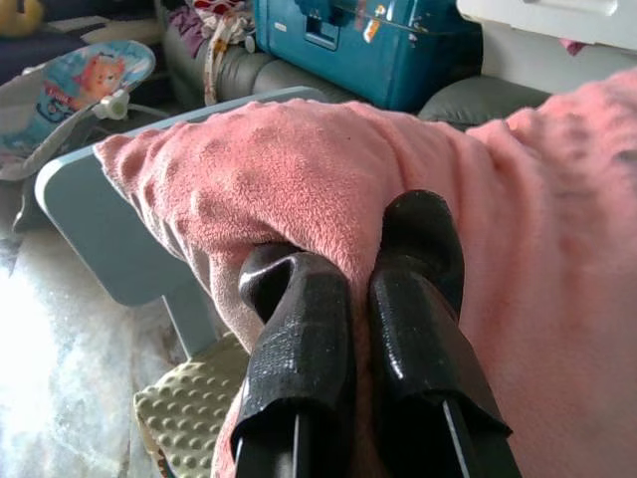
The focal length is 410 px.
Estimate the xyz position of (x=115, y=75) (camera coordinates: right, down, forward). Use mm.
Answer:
(-706, -551, 1373)

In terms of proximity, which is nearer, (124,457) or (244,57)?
(124,457)

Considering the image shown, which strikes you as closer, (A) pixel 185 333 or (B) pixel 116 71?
(A) pixel 185 333

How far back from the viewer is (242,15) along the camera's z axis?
124.7cm

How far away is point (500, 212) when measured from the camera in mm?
137

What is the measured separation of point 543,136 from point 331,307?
17.7 cm

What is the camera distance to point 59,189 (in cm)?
38.7

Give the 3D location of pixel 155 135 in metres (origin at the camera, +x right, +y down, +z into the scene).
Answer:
(-0.073, -0.044, 0.177)

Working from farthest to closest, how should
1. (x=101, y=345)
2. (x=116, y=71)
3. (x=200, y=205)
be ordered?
(x=116, y=71)
(x=101, y=345)
(x=200, y=205)

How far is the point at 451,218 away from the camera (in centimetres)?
9.8

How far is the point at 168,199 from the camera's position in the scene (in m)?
0.133

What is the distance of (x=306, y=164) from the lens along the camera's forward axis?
0.101 m

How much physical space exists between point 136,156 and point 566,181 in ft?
0.583

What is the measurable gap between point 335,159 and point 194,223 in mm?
46

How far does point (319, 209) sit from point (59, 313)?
3.825 ft

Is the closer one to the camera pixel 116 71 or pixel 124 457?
pixel 124 457

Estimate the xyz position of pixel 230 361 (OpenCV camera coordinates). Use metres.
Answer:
(-0.111, 0.151, 0.485)

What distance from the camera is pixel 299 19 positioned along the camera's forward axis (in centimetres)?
103.5

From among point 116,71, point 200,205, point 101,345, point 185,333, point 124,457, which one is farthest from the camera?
point 116,71

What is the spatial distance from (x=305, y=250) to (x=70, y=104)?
1613 mm

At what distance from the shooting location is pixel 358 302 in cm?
7.7

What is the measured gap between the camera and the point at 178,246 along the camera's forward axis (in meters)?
0.139

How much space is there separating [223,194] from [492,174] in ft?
0.334
